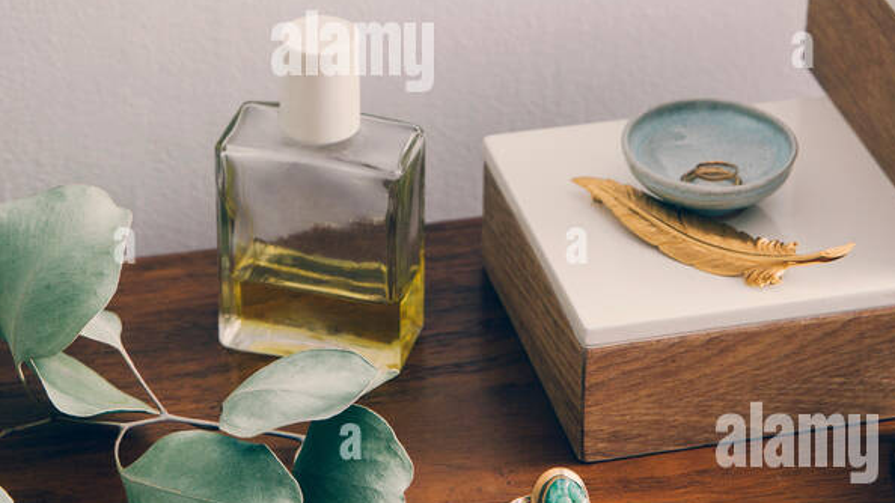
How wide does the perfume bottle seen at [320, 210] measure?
Approx. 5.8 cm
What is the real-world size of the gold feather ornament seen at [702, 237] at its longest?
Approx. 8.0 cm
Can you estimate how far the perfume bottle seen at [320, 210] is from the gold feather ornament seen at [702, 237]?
Approx. 10.8 cm
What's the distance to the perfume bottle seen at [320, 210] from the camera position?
Approx. 73.4 cm
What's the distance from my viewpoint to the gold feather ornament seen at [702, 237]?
Approx. 72.7 cm
